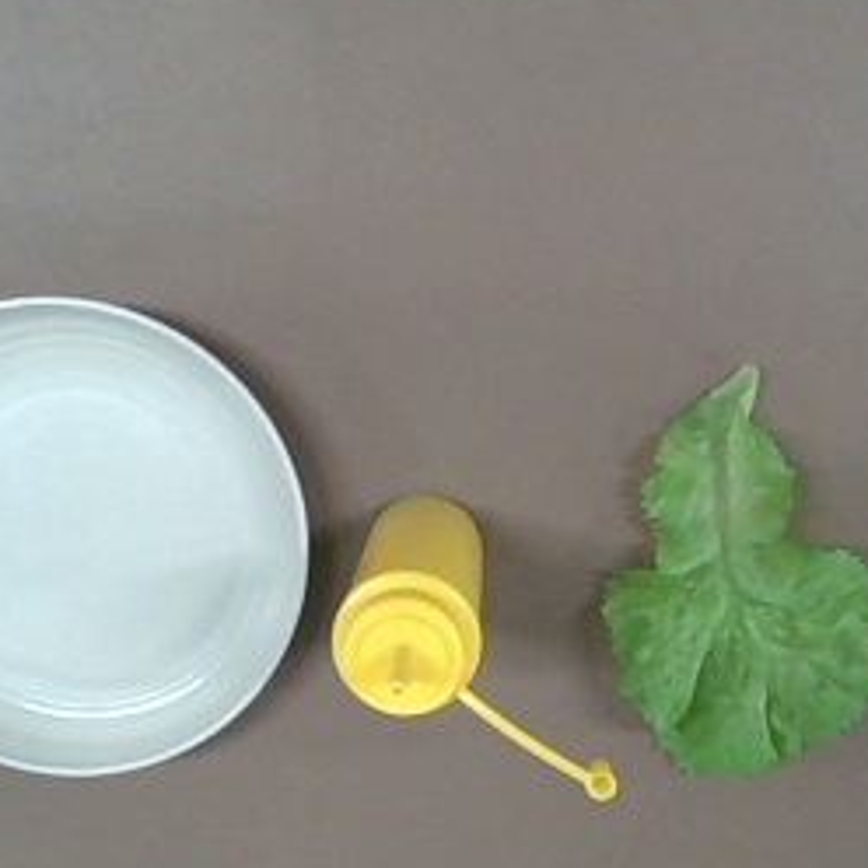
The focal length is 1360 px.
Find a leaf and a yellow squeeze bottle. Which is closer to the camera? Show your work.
Leaf: pixel (747, 631), depth ≈ 56.4 cm
Yellow squeeze bottle: pixel (407, 628), depth ≈ 42.2 cm
Comparison: 42.2 < 56.4
Answer: yellow squeeze bottle
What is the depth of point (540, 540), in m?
0.570
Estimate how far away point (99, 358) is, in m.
0.543
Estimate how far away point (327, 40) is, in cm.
53.3
